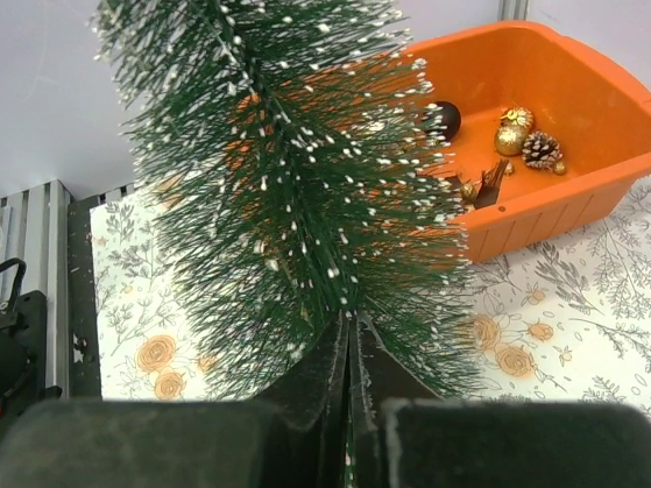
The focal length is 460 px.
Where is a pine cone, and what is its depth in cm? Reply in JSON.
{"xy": [540, 150], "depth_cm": 49.6}
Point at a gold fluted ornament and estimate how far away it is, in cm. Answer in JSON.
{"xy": [509, 138], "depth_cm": 52.0}
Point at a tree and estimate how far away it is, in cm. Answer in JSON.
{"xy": [280, 132], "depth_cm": 13.2}
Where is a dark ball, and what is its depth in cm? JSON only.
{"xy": [450, 118], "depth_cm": 53.8}
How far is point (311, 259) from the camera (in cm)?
14.1
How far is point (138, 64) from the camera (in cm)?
12.3
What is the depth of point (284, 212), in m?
0.138
